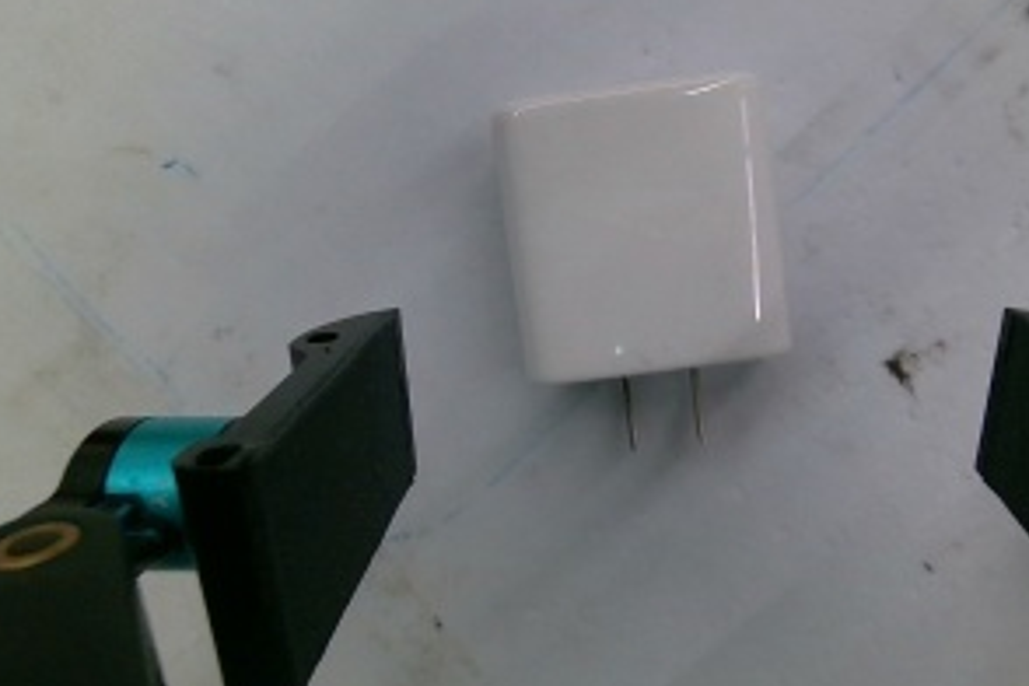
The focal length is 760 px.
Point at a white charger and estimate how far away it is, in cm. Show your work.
Position in the image: (642, 229)
Endpoints: (622, 87), (661, 368)
Size in pixels = √((661 − 622)² + (368 − 87)²) = 284 px
Real size ≈ 4.7 cm
Depth = focal length × real size ÷ size in pixels = 760 × 4.7 ÷ 284 = 12.6 cm
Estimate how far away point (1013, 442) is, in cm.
10.3
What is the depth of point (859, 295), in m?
0.156
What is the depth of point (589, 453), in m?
0.157
